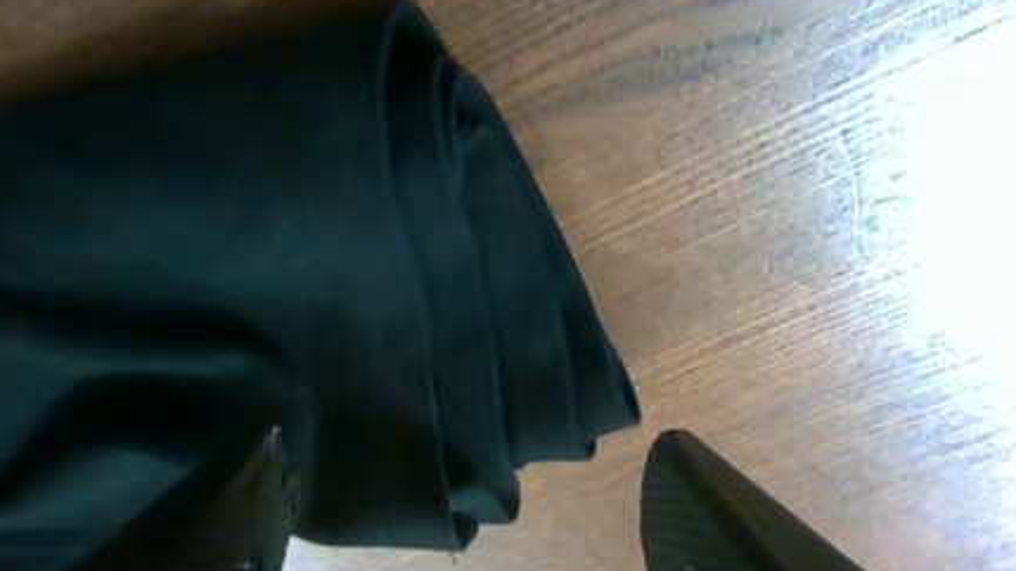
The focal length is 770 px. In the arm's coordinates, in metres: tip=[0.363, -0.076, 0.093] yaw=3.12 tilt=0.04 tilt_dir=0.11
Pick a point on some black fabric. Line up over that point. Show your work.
Black fabric: at (216, 247)
Going straight down, the gripper lands at: (480, 181)
Gap right in the image ~ -0.061 m
Gap up in the image ~ -0.015 m
Image right, in the arm's axes = (cos(yaw), sin(yaw)) = (cos(3.12), sin(3.12)) = (-1.000, 0.022)
Image up, in the arm's axes = (-sin(yaw), cos(yaw)) = (-0.022, -1.000)
Move = gap right * image right + gap up * image up = -0.061 * (-1.000, 0.022) + (-0.015) * (-0.022, -1.000) = (0.061, 0.014) m
New position = tip + move = (0.363, -0.076) + (0.061, 0.014) = (0.424, -0.062) m
Length of the move = sqrt(0.061**2 + 0.014**2) = 0.063 m
Lined up before the move (within 0.02 m)? 0.063 >= 0.02, so no
